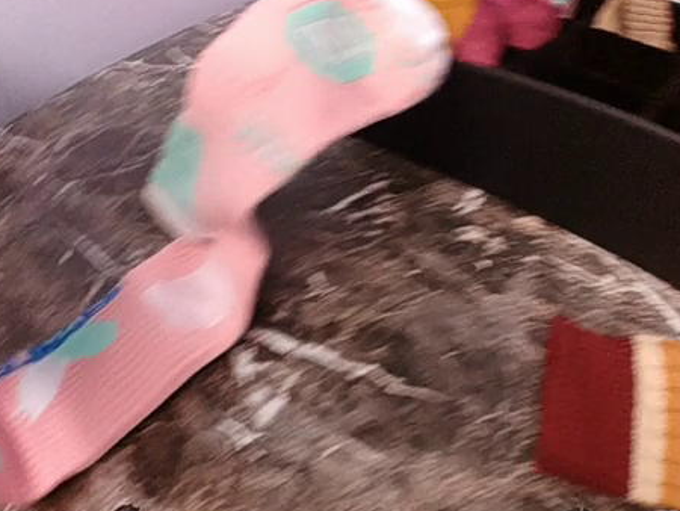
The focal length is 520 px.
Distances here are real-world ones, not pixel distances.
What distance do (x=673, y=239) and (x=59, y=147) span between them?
45.7 centimetres

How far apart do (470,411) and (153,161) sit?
11.17 inches

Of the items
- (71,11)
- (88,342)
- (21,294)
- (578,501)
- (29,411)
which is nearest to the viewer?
(578,501)

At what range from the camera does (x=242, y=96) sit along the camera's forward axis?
0.211 metres

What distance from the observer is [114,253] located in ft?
0.942

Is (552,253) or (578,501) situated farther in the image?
(552,253)

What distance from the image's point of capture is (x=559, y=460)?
163 mm

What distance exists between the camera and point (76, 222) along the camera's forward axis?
1.040 ft

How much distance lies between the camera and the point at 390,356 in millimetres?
214

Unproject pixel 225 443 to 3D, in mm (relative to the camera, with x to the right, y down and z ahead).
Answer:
(-46, 74, 192)

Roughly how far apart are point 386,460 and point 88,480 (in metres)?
0.123

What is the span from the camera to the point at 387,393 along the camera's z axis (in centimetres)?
20.1

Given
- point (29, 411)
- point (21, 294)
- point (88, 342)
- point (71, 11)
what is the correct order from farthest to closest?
1. point (71, 11)
2. point (21, 294)
3. point (88, 342)
4. point (29, 411)

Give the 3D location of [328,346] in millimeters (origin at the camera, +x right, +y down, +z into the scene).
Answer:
(-5, 39, 221)

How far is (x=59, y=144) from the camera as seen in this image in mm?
412

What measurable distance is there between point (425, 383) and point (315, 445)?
0.051 meters

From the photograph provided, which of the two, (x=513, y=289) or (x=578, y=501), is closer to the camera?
(x=578, y=501)

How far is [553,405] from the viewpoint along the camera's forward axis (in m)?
0.177

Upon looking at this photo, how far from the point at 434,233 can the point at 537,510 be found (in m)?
0.149

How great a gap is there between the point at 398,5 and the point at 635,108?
0.480ft

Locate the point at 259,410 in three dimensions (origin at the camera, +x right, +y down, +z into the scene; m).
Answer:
(-0.033, 0.063, 0.202)

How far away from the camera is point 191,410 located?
205 millimetres
